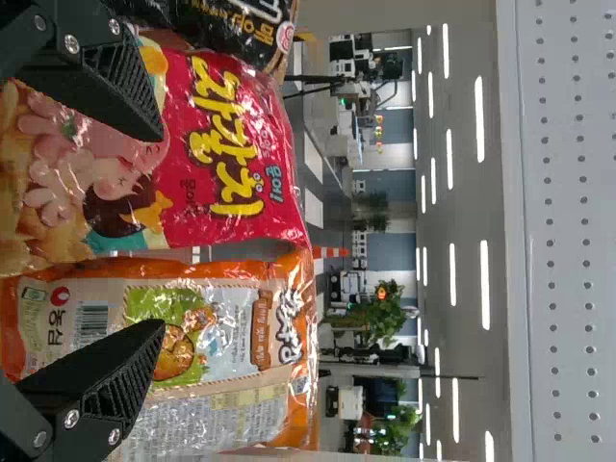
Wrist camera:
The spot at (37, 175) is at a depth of 20.7 centimeters.
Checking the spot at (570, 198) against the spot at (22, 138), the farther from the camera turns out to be the spot at (570, 198).
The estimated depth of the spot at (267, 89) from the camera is 32.1 centimeters.
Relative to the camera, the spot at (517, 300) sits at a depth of 28.8 centimeters.
